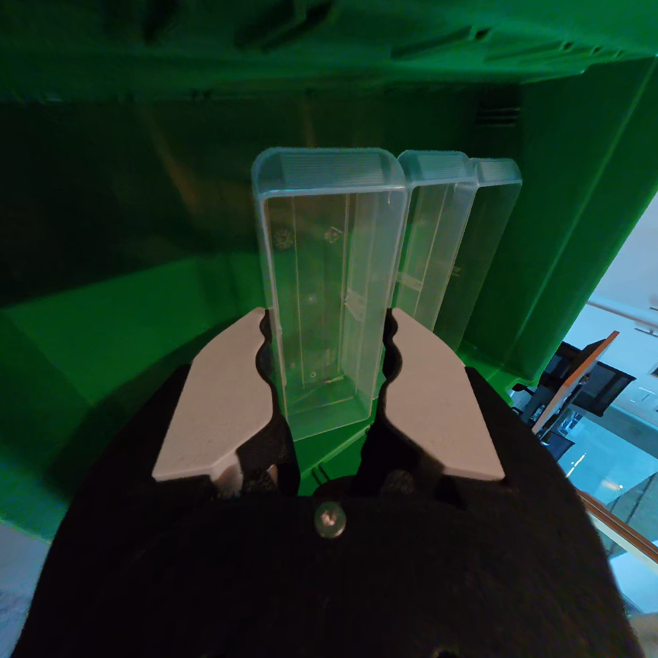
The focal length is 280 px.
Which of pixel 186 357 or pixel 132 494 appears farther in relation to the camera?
pixel 186 357

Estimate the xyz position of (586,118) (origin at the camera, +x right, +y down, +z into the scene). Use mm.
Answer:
(139, -113, 148)

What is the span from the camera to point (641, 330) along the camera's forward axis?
3.578 metres

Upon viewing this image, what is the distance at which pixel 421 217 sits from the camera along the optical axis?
180 millimetres

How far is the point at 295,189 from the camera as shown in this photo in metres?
0.097

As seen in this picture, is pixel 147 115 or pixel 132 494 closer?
pixel 132 494

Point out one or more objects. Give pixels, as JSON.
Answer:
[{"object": "clear plastic drawer", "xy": [327, 284]}]

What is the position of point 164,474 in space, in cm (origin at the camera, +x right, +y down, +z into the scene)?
(-3.6, 3.2, 6.0)

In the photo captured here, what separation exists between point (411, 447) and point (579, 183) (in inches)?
7.66

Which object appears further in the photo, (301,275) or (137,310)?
(301,275)

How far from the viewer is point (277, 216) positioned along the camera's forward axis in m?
0.126

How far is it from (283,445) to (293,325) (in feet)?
0.259

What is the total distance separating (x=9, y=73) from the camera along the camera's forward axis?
5.5 cm

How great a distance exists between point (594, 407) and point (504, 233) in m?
3.231

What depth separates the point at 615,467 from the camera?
3936 millimetres

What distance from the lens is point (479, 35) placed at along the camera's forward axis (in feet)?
0.217

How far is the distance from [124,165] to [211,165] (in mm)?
29

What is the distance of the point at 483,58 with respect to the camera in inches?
3.58
